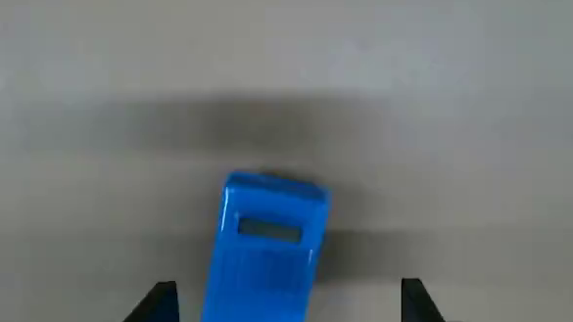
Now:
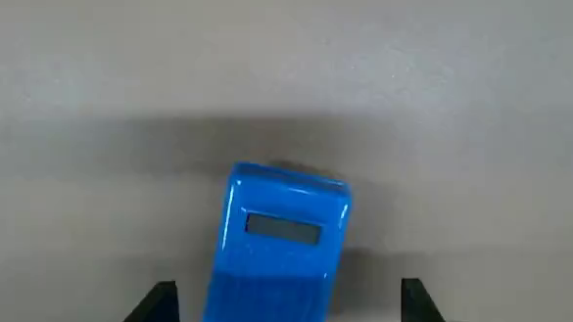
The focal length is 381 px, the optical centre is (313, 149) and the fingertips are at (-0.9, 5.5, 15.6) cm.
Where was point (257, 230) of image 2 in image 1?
[248, 231]
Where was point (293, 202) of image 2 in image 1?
[279, 207]
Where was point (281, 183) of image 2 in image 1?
[269, 191]
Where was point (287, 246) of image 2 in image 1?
[274, 244]
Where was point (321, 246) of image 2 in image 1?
[303, 244]
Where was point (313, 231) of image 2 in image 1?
[296, 231]
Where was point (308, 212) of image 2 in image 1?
[291, 216]
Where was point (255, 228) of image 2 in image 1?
[246, 230]
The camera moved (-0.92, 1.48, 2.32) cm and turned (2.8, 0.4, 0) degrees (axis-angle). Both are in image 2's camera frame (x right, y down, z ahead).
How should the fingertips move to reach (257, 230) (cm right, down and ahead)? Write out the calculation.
In image 1: (248, 231)
Lens distortion: small
Without the rotation = (248, 231) rotated by (-2.8, -0.4, 0) degrees = (244, 251)
Disparity in y = 251 − 230 = 21 px
Pixels from centre = 251 − 149 = 102 px
Depth = (focal length × move down − pixels from centre × move ahead) ÷ disparity = (381 × 1.48 − 102 × 2.32) ÷ 21 = (563.88 − 236.64) ÷ 21 = 327.24 ÷ 21 = 15.6 cm
Right of the camera = (x − centre x) × depth ÷ focal length = (257 − 313) × 15.6 ÷ 381 = -2.3 cm
Down from the camera = (y − centre y) × depth ÷ focal length = (230 − 149) × 15.6 ÷ 381 = 3.3 cm
From the fingertips = (right, down, depth) − fingertips = (-2.3, 3.3, 15.6) − (-0.9, 5.5, 15.6) = (-1.4, -2.2, 0.0) cm
Is that point where the fingertips would close? no
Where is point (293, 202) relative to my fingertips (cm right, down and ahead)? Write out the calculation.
In image 1: (279, 207)
Lens distortion: small
Without the rotation = (279, 207) rotated by (-2.8, -0.4, 0) degrees = (276, 226)
Disparity in y = 226 − 202 = 24 px
Pixels from centre = 226 − 149 = 77 px
Depth = (focal length × move down − pixels from centre × move ahead) ÷ disparity = (381 × 1.48 − 77 × 2.32) ÷ 24 = (563.88 − 178.64) ÷ 24 = 385.24 ÷ 24 = 16.1 cm
Right of the camera = (x − centre x) × depth ÷ focal length = (293 − 313) × 16.1 ÷ 381 = -0.8 cm
Down from the camera = (y − centre y) × depth ÷ focal length = (202 − 149) × 16.1 ÷ 381 = 2.2 cm
From the fingertips = (right, down, depth) − fingertips = (-0.8, 2.2, 16.1) − (-0.9, 5.5, 15.6) = (0.1, -3.3, 0.5) cm
Is that point where the fingertips would close? no
